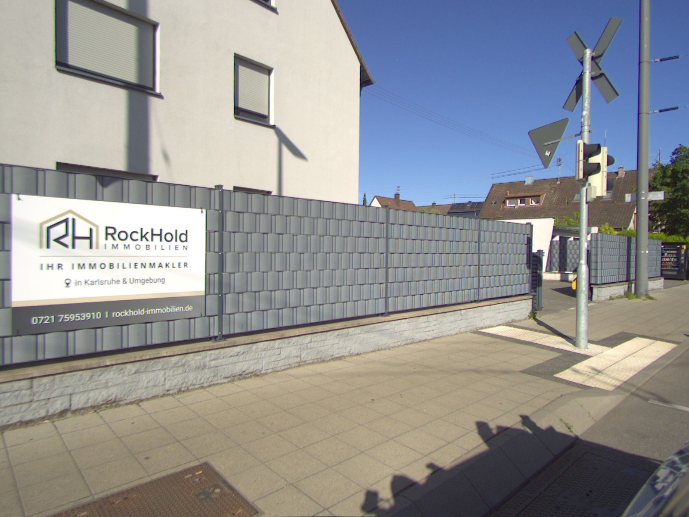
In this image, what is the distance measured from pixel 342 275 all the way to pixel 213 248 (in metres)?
1.75

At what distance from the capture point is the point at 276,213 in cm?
466

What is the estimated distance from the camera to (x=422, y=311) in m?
6.39

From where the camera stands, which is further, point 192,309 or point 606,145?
point 606,145

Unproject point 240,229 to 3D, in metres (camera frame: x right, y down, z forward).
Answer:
(-1.06, -0.28, 4.29)

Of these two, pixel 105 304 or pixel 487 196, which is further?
pixel 487 196

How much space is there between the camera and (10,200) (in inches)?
119

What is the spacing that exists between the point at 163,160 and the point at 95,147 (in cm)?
126

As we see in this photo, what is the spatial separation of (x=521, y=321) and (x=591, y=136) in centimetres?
351

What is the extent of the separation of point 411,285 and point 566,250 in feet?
55.0

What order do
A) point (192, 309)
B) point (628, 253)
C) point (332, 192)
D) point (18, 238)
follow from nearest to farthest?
point (18, 238) → point (192, 309) → point (332, 192) → point (628, 253)

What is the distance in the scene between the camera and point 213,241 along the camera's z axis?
164 inches

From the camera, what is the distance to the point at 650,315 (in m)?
9.96

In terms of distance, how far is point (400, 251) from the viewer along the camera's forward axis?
20.1ft

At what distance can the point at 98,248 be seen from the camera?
3.43 meters

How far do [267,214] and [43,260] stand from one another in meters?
2.07

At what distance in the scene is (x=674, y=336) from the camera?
7.86 metres

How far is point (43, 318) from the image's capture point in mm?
3160

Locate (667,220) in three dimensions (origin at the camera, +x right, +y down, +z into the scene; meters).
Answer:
(26.36, -3.01, 35.77)

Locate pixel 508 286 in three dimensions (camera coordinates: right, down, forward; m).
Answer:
(3.19, 0.52, 8.45)

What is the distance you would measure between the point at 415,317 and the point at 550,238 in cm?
1673

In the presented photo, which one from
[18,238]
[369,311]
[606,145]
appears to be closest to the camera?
[18,238]
